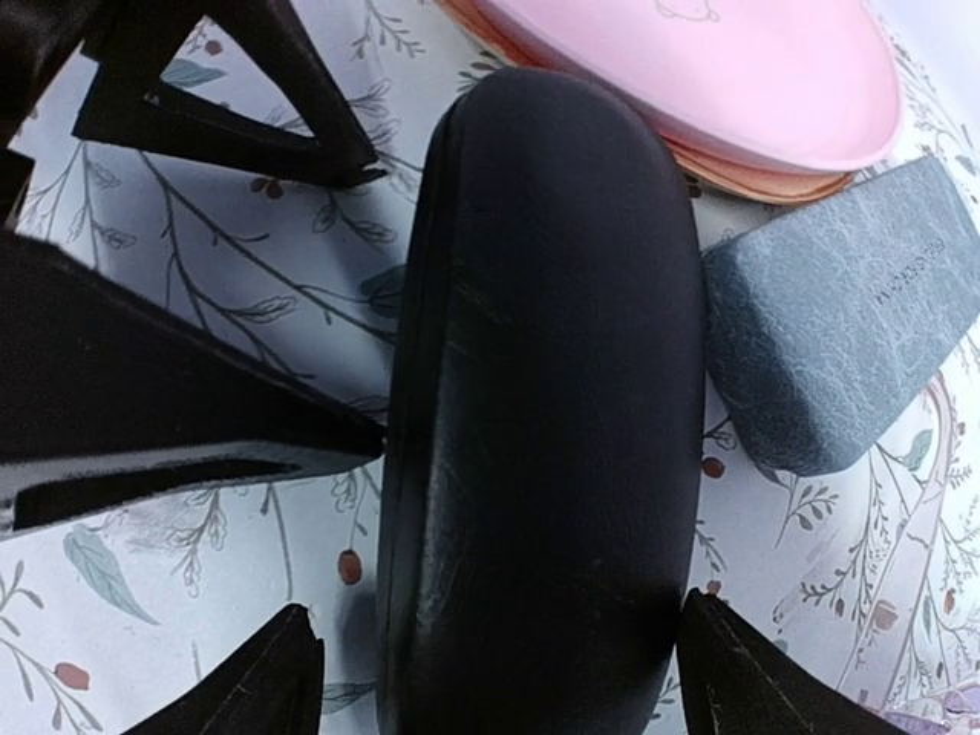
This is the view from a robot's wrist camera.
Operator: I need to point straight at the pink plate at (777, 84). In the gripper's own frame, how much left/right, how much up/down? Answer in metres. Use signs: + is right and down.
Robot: [0.105, -0.115]
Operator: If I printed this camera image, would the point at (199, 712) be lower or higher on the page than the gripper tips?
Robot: Lower.
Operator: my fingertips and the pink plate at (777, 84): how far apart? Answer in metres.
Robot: 0.198
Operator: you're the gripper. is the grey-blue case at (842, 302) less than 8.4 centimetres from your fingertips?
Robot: No.
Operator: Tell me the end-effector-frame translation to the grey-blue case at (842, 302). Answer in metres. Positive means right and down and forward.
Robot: [0.092, -0.052, 0.050]
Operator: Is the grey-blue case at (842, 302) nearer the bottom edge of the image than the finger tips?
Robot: No.
